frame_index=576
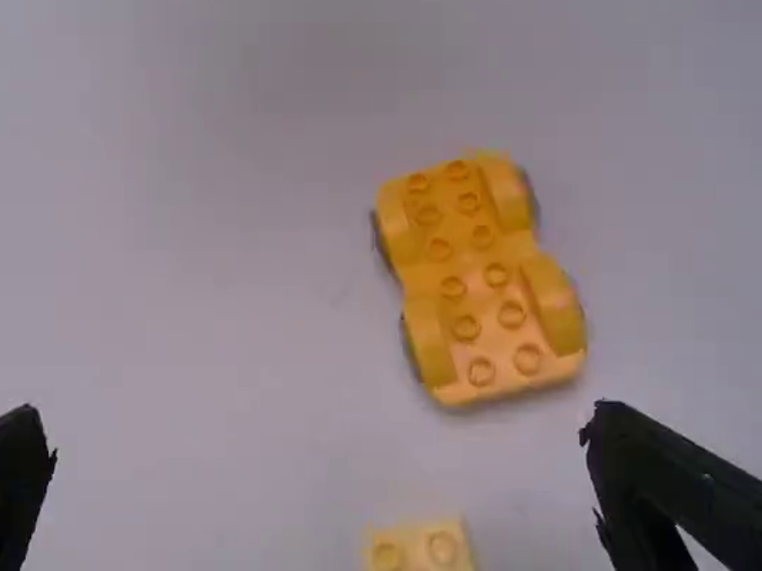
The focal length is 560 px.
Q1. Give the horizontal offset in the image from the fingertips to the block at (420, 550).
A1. 31 millimetres to the right.

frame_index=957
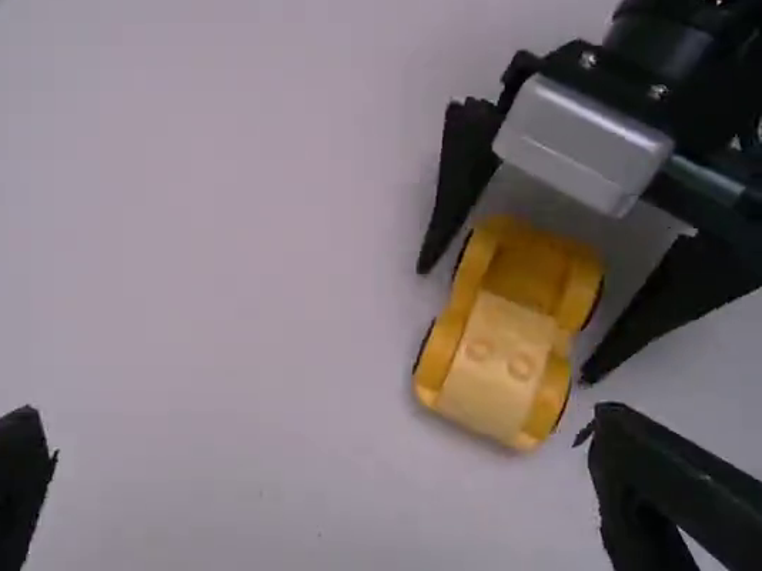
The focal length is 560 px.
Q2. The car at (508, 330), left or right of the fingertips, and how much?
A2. 73 millimetres to the right.

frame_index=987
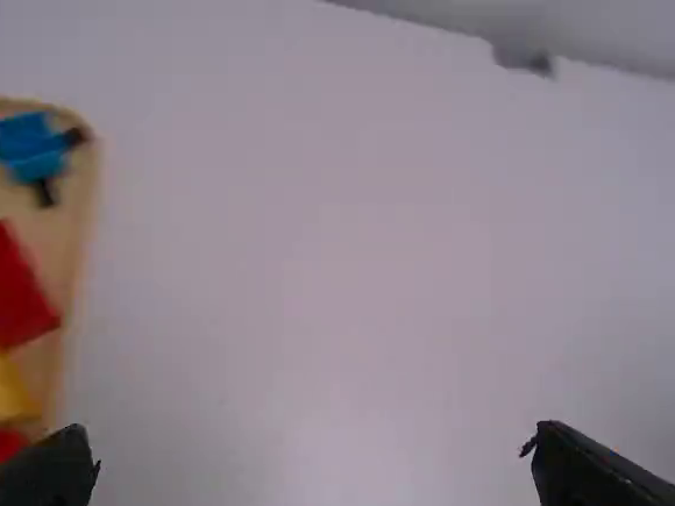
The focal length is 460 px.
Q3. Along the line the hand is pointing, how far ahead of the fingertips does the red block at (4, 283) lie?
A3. 145 millimetres.

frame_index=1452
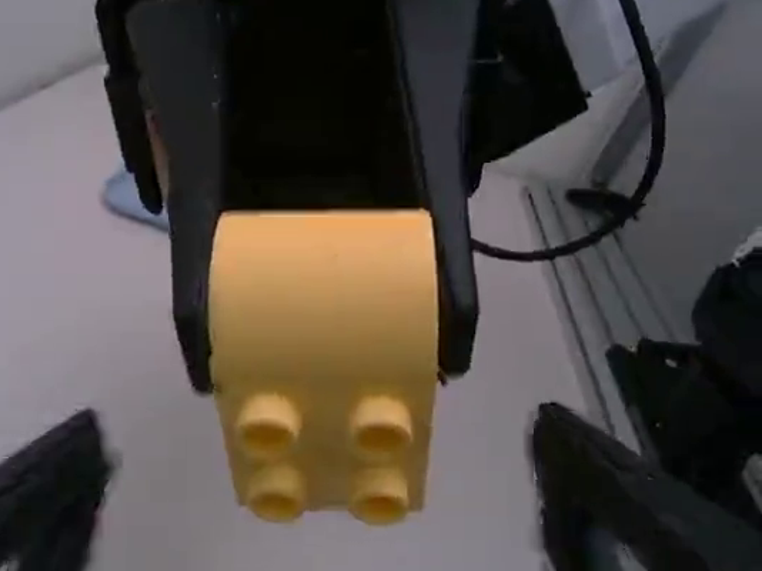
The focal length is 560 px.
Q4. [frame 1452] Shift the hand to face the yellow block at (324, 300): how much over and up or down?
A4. 0 millimetres to the right, 33 millimetres up.

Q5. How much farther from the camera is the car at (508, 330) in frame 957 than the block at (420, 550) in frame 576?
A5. 46 millimetres.

